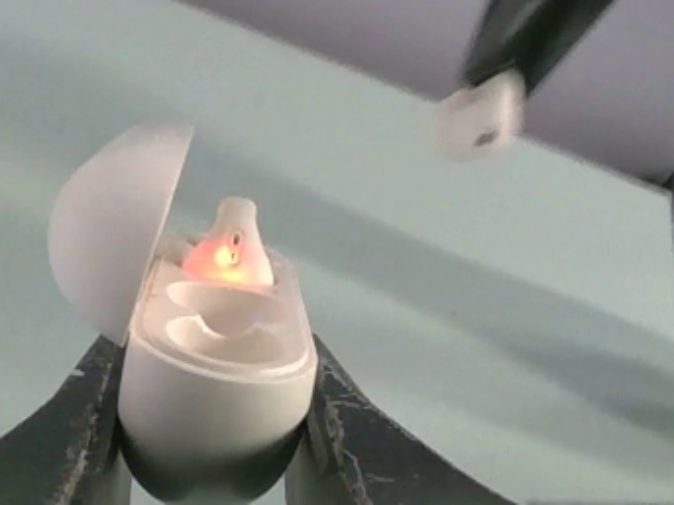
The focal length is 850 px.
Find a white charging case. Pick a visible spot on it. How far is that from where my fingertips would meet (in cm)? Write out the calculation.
Where the fingertips would meet: pixel (218, 353), depth ≈ 14.9 cm
White charging case: pixel (215, 372), depth ≈ 9.8 cm
Forward = object depth - fingertip depth = 9.8 - 14.9 = -5.1 cm
Right of the fingertips ≈ 0.0 cm
Down from the fingertips ≈ -0.4 cm
Total distance = √(forward² + right² + down²) = √((-5.1)² + 0.0² + (-0.4)²) = 5.1 cm
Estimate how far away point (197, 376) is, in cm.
9.7
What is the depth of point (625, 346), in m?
0.629
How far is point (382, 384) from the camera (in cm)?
55.0
